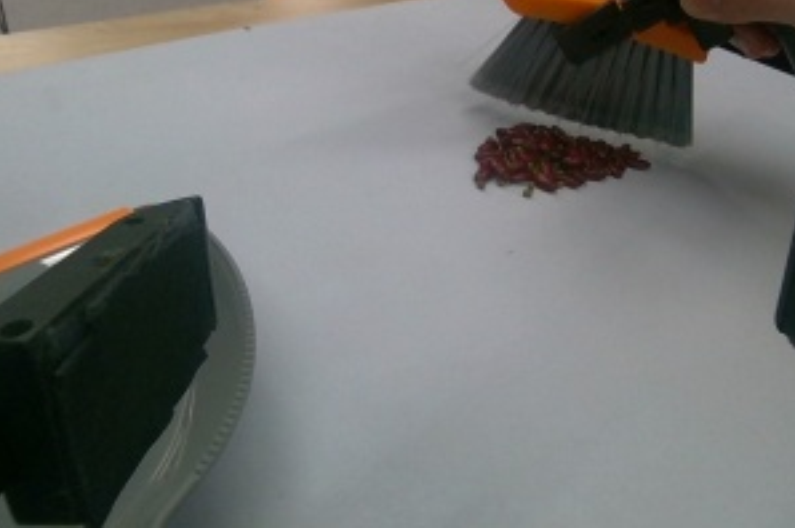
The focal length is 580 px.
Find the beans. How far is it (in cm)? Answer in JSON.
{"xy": [556, 156], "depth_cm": 35.3}
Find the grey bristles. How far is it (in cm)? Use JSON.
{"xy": [590, 89], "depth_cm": 42.2}
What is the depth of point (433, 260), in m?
0.266
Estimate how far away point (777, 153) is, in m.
0.411
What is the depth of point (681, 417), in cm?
21.7
